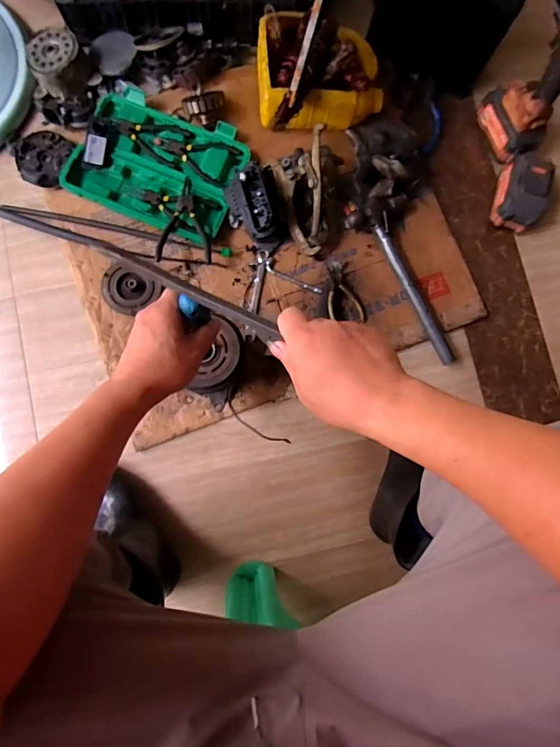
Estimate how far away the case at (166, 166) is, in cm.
76.0
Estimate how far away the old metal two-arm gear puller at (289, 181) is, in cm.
73.2
